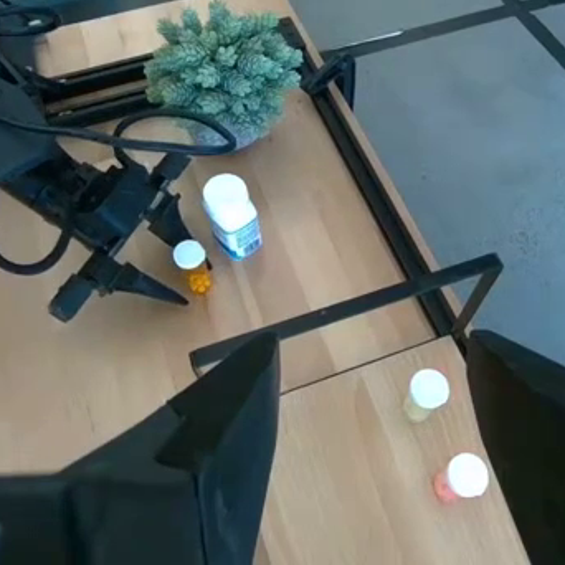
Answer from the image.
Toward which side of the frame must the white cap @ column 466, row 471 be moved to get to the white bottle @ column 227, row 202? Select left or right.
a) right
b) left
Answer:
b) left
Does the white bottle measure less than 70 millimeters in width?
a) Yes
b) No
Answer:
a) Yes
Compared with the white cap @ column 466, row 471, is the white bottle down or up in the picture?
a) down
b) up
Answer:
b) up
